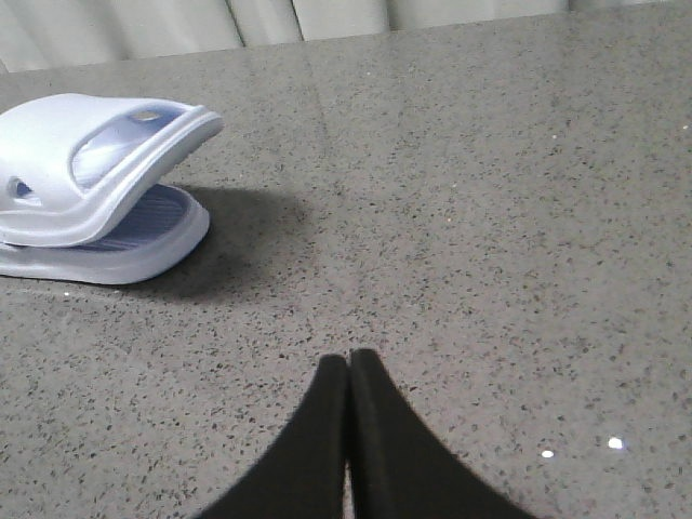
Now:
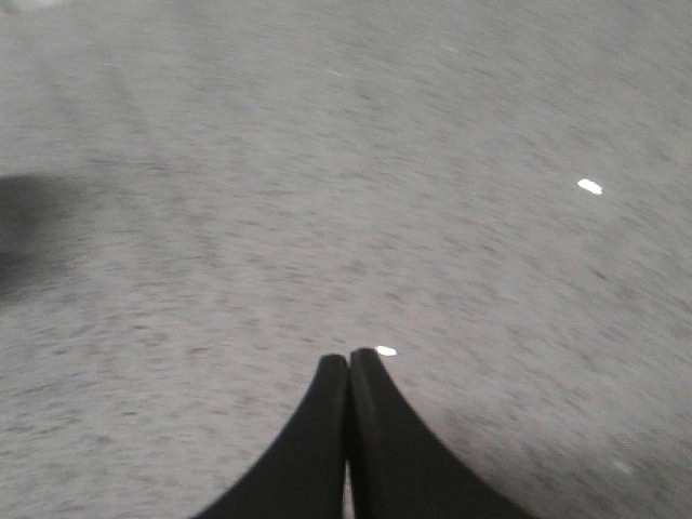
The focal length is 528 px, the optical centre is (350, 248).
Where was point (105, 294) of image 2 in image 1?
[325, 310]
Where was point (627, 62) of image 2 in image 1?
out of view
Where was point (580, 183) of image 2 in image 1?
out of view
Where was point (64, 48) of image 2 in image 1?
[291, 83]
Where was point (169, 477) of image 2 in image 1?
hidden
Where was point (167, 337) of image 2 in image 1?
hidden
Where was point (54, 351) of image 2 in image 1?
[280, 353]
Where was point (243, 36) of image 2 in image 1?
[458, 87]
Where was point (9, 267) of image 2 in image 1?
[242, 270]
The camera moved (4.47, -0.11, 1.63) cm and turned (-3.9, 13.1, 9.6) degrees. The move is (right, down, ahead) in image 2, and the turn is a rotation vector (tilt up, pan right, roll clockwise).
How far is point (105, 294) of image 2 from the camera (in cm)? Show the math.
Match in image 1: (325, 310)
Lens distortion: small
Without the rotation = (325, 310) rotated by (3.9, -13.1, -9.6) degrees = (210, 289)
Disparity in x = 210 - 105 = 105 px
Pixels from centre = 210 - 350 = -140 px
Depth = (focal length × move right - pixels from centre × move ahead) / disparity = (528 × 4.47 - (-140) × 1.63) / 105 = (2360.16 - (-228.2)) / 105 = 2588.36 / 105 = 24.7 cm
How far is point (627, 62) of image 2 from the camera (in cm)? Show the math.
Match in image 1: out of view, so can't triangulate
Estimated depth ≈ 29.7 cm
